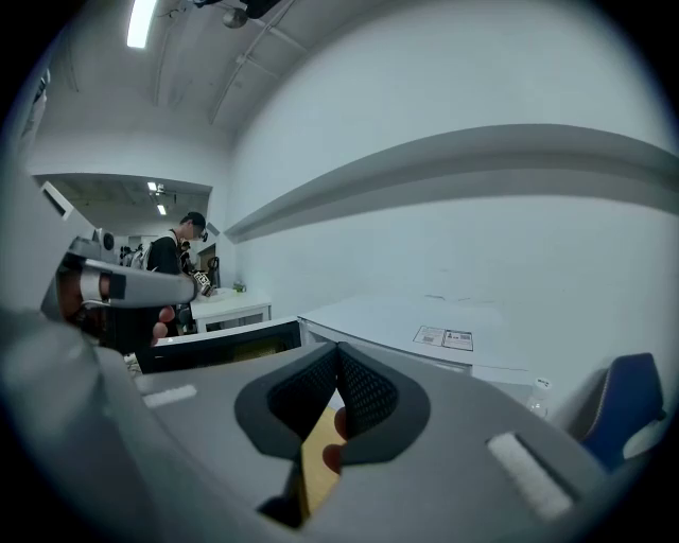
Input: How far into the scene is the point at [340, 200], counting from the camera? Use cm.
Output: 80.2 centimetres
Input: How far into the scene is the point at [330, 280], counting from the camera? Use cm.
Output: 85.9 centimetres
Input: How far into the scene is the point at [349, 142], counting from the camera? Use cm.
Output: 55.6 centimetres
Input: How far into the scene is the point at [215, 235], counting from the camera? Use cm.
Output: 208.7 centimetres
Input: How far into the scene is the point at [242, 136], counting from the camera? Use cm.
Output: 161.1 centimetres
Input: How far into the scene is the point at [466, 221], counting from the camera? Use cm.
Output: 45.0 centimetres
